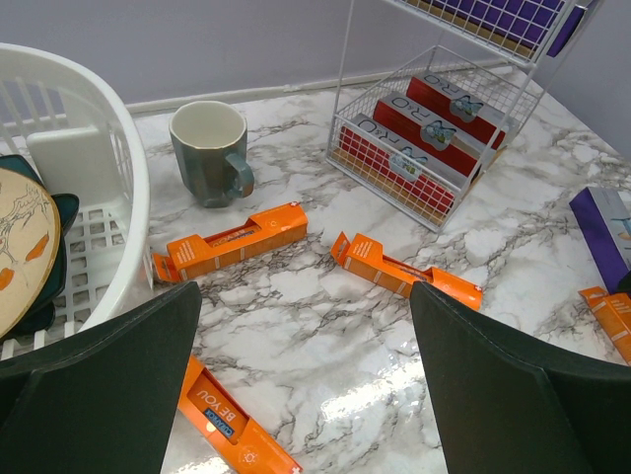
(1) Need depth of the surface at x=72, y=331 from the camera. [centimeters]
Solution: Roughly 32.9 cm
(2) What's the camera depth reading for the surface at x=54, y=398, in centimeters?
Solution: Roughly 6.9 cm
(3) The surface at x=72, y=331 from the surface at x=26, y=30, distance, in centimeters?
Solution: Roughly 39.8 cm
(4) Is the surface at x=572, y=153 out past 30 cm from the camera? (yes/no)
Solution: Yes
